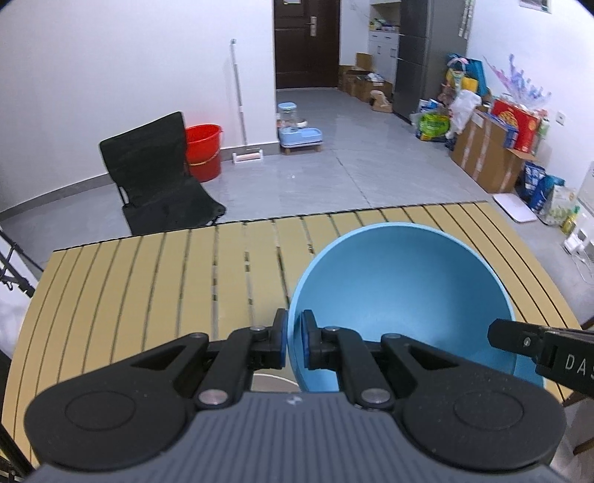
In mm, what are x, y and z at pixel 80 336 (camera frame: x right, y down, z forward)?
(-385, 156, 358)

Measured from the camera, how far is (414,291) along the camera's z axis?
0.617ft

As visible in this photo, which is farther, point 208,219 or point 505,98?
point 505,98

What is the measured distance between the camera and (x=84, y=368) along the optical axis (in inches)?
12.53

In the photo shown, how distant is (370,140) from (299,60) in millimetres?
2178

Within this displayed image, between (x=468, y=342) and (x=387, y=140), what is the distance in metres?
2.256

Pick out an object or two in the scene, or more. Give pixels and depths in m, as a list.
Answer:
- red bucket (202,151): 1.465 m
- large blue bowl (401,297): 0.190 m
- slatted wooden table (149,297): 0.427 m
- black folding chair (156,178): 1.006 m
- pet feeder (297,130): 1.818 m

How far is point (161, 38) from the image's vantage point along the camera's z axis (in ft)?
3.750

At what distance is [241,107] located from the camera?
5.171ft

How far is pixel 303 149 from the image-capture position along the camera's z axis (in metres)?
1.919

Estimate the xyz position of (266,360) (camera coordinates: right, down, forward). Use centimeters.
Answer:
(-1.1, 4.1, 9.5)

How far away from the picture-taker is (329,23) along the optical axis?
2891mm

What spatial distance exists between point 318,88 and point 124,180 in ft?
11.493

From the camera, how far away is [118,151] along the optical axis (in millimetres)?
833

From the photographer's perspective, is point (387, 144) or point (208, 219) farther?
point (387, 144)

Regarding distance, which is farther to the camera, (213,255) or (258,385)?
(213,255)

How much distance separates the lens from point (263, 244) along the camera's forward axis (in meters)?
0.518

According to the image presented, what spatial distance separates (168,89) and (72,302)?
4.995 ft
